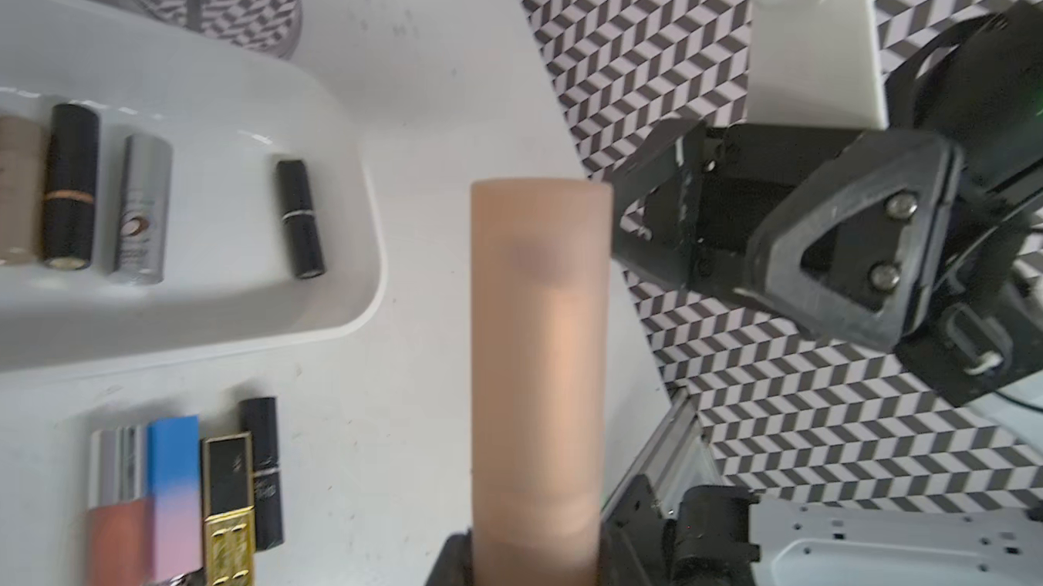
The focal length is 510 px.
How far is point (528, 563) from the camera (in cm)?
7.5
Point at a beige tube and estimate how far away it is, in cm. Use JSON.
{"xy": [538, 476], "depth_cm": 7.3}
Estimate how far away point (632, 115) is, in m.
0.741
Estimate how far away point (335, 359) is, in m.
0.370
